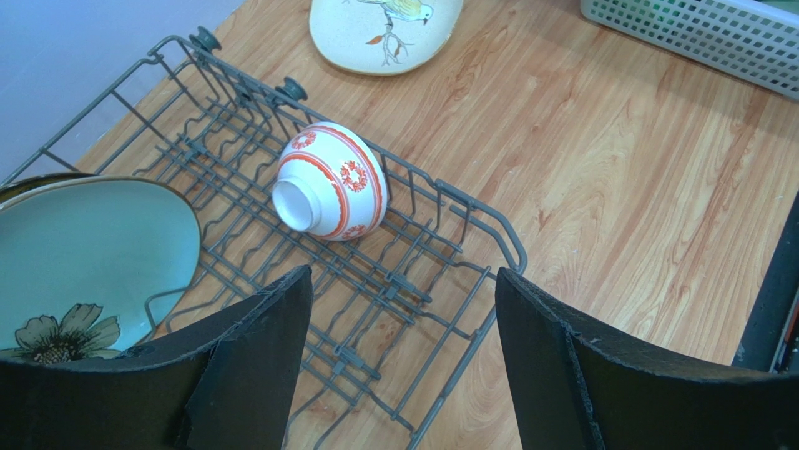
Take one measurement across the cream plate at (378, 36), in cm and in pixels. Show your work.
True size ≈ 17.2 cm
Edges: (311, 37), (448, 37)
Apparent size = 448 - 311 = 137 px
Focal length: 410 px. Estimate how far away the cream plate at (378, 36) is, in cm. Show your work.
Depth = focal length * true size / apparent size = 410 * 17.2 / 137 = 51.5 cm
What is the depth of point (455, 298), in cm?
39.4
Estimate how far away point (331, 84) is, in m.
0.504
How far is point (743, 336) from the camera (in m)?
0.364
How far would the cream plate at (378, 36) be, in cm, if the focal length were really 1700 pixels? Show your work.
Depth = focal length * true size / apparent size = 1700 * 17.2 / 137 = 213.4 cm
